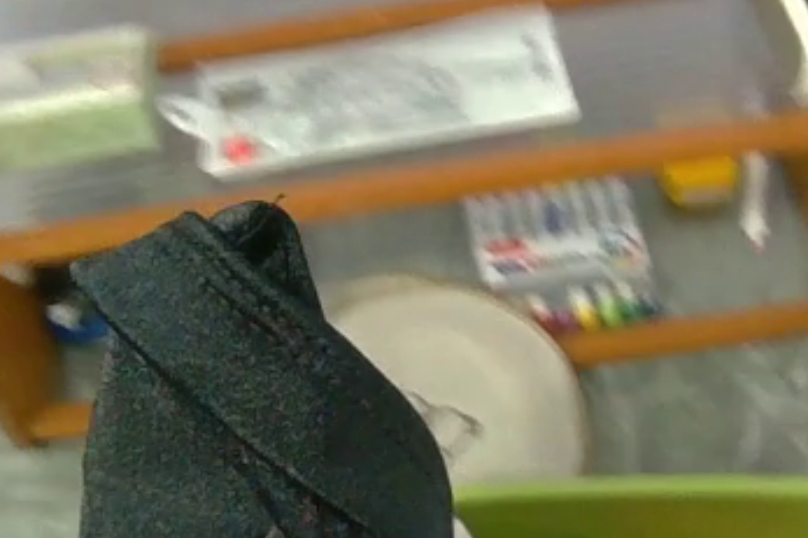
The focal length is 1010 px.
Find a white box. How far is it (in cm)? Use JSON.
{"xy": [29, 98], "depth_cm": 46.8}
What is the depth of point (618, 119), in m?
0.46
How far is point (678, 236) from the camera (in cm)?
58.9
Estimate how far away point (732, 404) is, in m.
0.55
